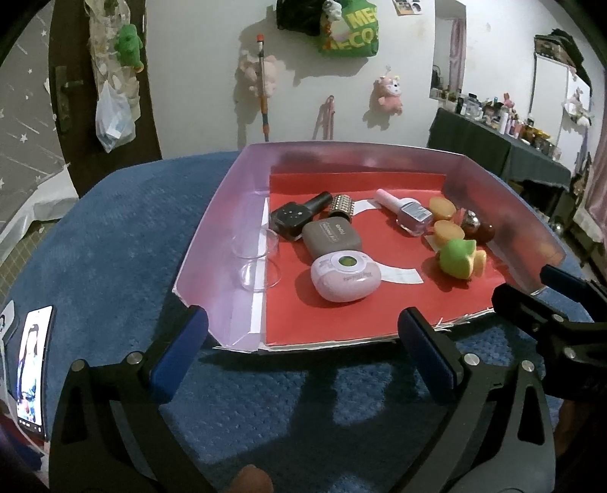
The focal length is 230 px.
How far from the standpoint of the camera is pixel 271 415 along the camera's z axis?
0.11m

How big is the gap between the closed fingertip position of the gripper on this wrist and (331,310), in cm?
4.7

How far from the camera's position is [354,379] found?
0.13 metres

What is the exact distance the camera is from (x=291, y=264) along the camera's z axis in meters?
0.21

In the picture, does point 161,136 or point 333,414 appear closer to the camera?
point 333,414

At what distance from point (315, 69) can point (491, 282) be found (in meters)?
1.34

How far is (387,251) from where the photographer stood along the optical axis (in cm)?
22.0

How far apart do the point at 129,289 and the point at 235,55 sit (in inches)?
51.96

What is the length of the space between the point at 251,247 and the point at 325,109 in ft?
4.21

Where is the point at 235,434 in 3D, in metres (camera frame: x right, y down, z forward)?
(-0.040, 0.116, 0.101)

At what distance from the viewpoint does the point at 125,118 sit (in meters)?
0.65

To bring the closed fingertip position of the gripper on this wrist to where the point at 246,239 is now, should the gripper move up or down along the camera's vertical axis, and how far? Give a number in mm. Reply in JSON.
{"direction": "up", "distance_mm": 37}

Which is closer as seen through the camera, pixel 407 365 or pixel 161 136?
pixel 407 365

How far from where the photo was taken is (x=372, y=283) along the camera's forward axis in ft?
0.53

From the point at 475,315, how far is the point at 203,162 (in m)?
0.46

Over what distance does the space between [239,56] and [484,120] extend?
62.26 inches

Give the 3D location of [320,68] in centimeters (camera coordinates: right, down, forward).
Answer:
(10.8, -97.6, 104.7)

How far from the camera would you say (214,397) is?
11.9cm

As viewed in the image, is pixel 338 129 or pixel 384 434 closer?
pixel 384 434

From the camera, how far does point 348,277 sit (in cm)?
15.9

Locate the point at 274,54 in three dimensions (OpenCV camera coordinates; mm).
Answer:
(-149, -1018, 961)

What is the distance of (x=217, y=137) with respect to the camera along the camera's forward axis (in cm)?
125.6

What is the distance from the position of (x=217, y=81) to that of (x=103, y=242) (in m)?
1.22

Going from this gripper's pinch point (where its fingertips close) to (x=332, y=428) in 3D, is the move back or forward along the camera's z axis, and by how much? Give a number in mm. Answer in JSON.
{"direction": "back", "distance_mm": 24}

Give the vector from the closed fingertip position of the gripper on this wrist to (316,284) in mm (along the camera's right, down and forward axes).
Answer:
(11, -4, 38)

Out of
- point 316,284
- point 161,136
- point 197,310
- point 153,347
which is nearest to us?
point 153,347

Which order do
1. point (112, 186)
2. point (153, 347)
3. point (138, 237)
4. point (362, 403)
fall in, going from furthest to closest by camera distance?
point (112, 186) → point (138, 237) → point (362, 403) → point (153, 347)
